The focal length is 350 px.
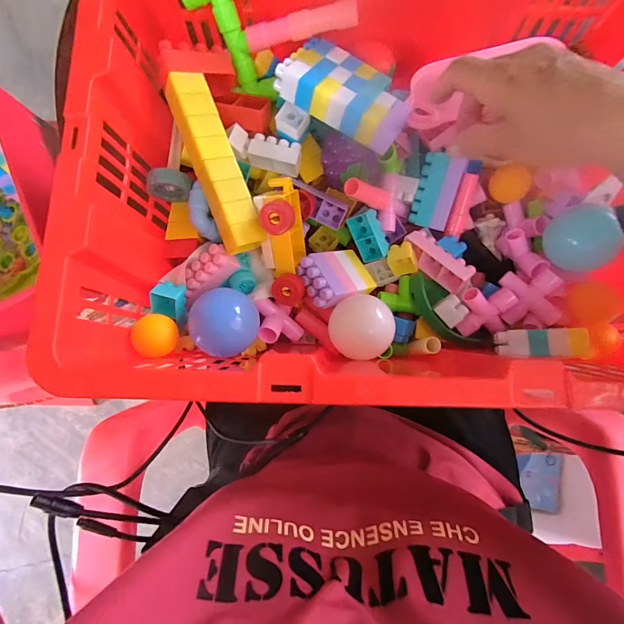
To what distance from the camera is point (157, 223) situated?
1.101 ft

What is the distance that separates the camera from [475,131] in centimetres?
25.2

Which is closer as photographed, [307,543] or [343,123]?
[307,543]

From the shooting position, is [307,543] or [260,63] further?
[260,63]

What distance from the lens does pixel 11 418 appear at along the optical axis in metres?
0.892

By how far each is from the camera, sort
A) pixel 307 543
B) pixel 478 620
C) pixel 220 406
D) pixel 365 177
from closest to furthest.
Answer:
pixel 478 620
pixel 307 543
pixel 365 177
pixel 220 406

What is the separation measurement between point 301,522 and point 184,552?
0.257ft

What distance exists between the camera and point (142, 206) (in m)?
0.312

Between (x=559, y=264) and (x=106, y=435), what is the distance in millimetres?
449

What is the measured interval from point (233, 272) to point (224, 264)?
1.2 cm

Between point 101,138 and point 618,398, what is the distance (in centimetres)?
38.6

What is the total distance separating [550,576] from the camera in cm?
20.0

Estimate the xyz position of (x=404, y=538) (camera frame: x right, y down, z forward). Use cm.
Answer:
(5.9, 14.4, 22.3)

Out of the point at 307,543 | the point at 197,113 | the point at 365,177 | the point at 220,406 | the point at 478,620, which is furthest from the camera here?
the point at 220,406

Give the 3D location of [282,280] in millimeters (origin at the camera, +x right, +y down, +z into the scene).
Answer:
(-26, -28, 313)

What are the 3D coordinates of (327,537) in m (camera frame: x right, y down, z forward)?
(0.010, 0.153, 0.238)

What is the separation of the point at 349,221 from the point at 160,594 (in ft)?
1.005

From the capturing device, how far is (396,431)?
0.375 m

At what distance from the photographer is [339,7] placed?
279mm

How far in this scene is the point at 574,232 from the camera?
29.4 cm

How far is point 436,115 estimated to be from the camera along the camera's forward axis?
12.42 inches

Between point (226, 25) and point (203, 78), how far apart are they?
5.0 cm

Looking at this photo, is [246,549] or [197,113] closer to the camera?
[246,549]
